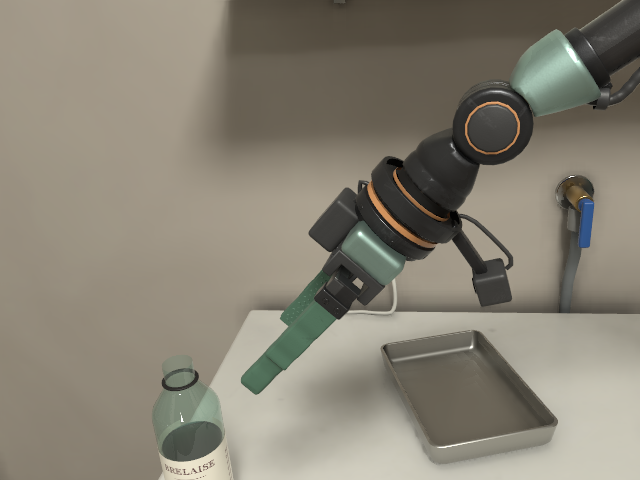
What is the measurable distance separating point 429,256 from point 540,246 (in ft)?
0.529

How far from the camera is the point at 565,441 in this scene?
23.52 inches

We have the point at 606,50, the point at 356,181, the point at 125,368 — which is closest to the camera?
the point at 606,50

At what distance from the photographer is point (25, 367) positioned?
3.528 feet

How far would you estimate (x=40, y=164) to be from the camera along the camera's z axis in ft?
2.982

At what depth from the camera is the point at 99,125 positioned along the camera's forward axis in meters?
0.868

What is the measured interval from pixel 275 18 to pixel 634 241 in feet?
1.954

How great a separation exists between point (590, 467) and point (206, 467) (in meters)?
0.375

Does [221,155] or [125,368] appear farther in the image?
[125,368]

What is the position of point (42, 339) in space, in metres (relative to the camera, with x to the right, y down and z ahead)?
(-0.512, 0.184, 1.043)

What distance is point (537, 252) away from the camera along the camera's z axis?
32.97 inches

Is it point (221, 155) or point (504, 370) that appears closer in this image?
point (504, 370)

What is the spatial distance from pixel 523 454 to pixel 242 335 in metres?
0.428

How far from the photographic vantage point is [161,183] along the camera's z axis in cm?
88.9

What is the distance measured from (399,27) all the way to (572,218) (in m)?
0.347

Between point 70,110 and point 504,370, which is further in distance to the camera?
point 70,110

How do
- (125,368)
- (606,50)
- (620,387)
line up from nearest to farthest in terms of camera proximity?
(606,50)
(620,387)
(125,368)

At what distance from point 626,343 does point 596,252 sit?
0.138m

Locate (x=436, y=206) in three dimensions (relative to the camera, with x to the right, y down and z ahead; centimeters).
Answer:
(7.3, -2.1, 35.7)

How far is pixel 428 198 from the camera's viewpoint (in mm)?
354

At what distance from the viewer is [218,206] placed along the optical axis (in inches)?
34.99

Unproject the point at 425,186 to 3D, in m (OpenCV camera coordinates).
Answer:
(0.065, -0.033, 0.349)

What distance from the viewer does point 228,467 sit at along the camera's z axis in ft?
1.713
